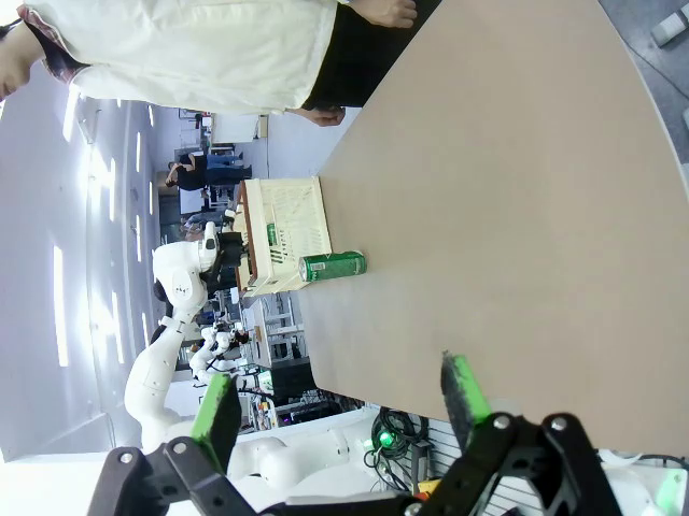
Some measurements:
How long would a straight line from the spot at pixel (x=635, y=99) to the spot at pixel (x=433, y=329) be?
1. 3.2 in
2. 9.2 in
3. 15.6 in
4. 5.4 in

3

How long would a straight line from the standing can @ (x=332, y=266) to the basket @ (x=285, y=237) be?
1. 4.5 in
2. 2.9 in
3. 6.9 in

3

How long would a straight line from the spot at pixel (x=488, y=290) to the spot at pixel (x=157, y=38) be?
1. 13.3 in
2. 77.8 in
3. 24.0 in
4. 43.2 in

3

How long would a straight line from the spot at pixel (x=94, y=397) to the spot at pixel (x=445, y=205) be?
1. 513.3 in
2. 251.7 in
3. 60.5 in
4. 123.4 in

4

